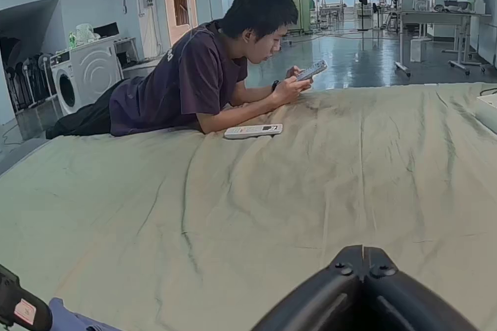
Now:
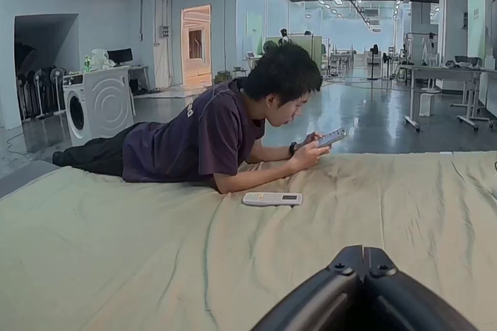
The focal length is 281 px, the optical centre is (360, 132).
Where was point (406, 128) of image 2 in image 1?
[397, 73]
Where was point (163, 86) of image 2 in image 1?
[151, 55]
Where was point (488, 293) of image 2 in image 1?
[468, 206]
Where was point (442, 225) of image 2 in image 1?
[423, 144]
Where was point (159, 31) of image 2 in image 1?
[142, 1]
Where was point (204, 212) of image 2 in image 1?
[186, 150]
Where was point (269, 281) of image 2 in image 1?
[244, 201]
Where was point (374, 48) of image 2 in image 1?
out of view
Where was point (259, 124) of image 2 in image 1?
[239, 63]
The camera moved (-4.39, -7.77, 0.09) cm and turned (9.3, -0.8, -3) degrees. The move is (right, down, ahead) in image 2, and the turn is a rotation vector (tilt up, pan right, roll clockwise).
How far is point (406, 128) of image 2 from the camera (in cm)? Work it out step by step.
Same point in image 1: (397, 73)
Lens distortion: small
Without the rotation = (397, 73) rotated by (-9.3, 0.8, 3) degrees = (402, 121)
Shift in y = 121 - 128 = -7 px, too small to triangulate
Depth by eye ≈ 330.6 cm
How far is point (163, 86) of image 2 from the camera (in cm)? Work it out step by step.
Same point in image 1: (151, 55)
Lens distortion: too large to triangulate
Depth by eye ≈ 627.5 cm
